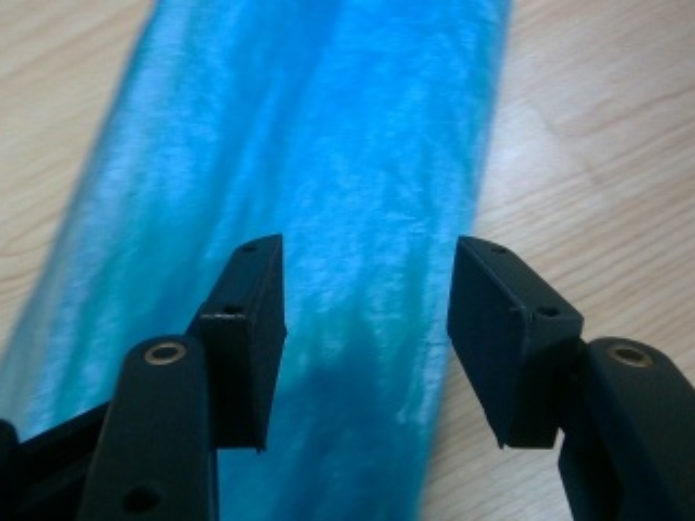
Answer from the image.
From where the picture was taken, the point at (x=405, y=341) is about 13 cm away.
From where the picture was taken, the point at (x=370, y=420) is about 12 cm away.
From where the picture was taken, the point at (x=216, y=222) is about 14 cm away.
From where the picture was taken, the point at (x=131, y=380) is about 6 cm away.
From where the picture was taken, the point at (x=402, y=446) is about 12 cm away.
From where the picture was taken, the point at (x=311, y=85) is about 15 cm away.
